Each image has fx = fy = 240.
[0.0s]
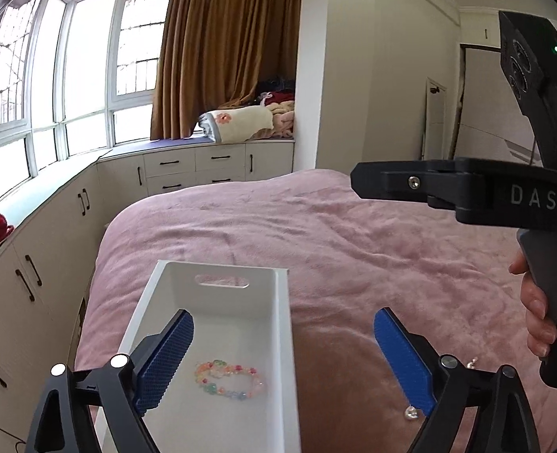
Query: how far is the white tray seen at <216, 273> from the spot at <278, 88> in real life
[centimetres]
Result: Approximately 188.3 cm.
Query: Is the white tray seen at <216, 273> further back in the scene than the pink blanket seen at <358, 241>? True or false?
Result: false
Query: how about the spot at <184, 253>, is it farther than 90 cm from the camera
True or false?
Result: false
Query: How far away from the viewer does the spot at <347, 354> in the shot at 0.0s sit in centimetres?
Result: 31.1 cm.
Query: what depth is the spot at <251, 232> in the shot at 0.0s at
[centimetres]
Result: Somewhere near 57.3 cm.
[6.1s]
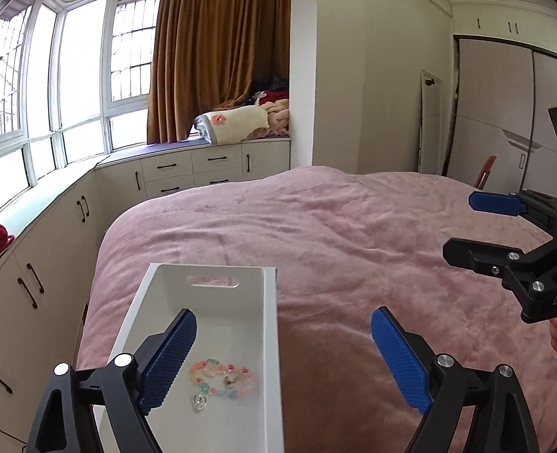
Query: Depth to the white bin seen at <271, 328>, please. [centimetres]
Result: It's roughly 24.4 cm from the lens.
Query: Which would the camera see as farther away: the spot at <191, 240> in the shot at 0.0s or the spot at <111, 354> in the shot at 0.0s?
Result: The spot at <191, 240> in the shot at 0.0s is farther.
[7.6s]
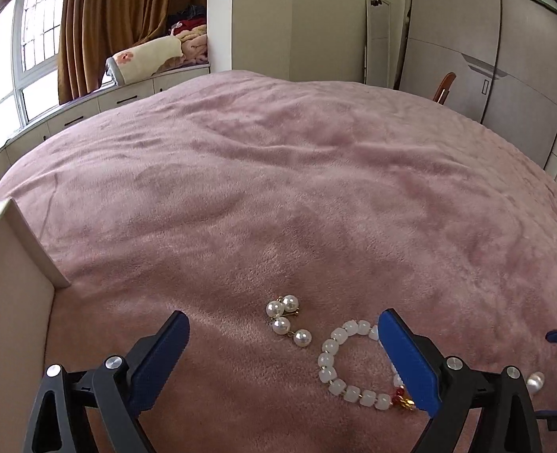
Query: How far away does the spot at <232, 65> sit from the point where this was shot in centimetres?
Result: Close to 107.5 cm.
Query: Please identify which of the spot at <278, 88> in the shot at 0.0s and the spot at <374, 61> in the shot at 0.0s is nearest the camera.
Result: The spot at <374, 61> in the shot at 0.0s is closer.
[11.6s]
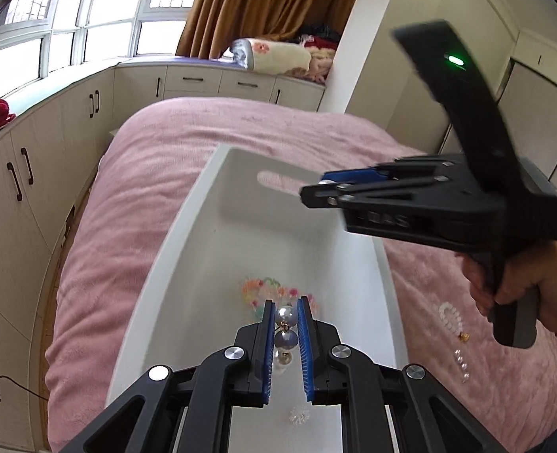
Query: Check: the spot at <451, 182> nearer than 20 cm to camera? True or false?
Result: true
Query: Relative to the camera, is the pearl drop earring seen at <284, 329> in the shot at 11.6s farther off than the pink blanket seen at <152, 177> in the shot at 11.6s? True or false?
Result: false
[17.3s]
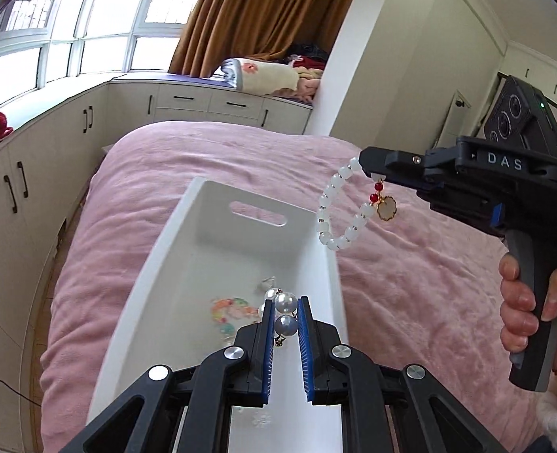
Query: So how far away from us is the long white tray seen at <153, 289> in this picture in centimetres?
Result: The depth is 16.9 cm.
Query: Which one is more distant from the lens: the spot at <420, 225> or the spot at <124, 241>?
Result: That would be the spot at <420, 225>.
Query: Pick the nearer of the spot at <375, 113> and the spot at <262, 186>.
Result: The spot at <262, 186>, it seems.
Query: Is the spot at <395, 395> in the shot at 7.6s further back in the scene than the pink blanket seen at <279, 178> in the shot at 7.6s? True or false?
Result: false
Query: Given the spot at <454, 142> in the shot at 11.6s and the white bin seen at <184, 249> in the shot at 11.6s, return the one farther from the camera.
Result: The spot at <454, 142> in the shot at 11.6s.
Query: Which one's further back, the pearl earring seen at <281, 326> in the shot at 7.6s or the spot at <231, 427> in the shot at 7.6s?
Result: The pearl earring seen at <281, 326> in the shot at 7.6s is deeper.
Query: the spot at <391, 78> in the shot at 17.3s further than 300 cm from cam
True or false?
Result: false
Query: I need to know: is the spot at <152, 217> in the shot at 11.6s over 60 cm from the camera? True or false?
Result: false
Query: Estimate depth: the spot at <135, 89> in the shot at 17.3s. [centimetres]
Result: Its depth is about 116.3 cm.
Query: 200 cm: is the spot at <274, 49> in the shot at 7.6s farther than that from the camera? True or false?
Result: false
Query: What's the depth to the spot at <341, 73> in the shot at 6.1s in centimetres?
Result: It's roughly 130.4 cm from the lens.
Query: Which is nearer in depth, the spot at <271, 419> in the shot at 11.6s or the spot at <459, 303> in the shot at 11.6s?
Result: Going with the spot at <271, 419> in the shot at 11.6s.
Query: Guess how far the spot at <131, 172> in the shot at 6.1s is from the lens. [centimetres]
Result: Its depth is about 140.5 cm.
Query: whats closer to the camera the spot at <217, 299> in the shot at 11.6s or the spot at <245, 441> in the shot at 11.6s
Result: I'd say the spot at <245, 441> in the shot at 11.6s.
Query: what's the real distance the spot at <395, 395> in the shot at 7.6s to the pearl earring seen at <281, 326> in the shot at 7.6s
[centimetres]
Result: Looks like 8.9 cm.
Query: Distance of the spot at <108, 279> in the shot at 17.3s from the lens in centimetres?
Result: Somewhere near 24.5 cm.
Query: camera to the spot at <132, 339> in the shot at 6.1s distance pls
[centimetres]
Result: Looks like 22.1 cm.
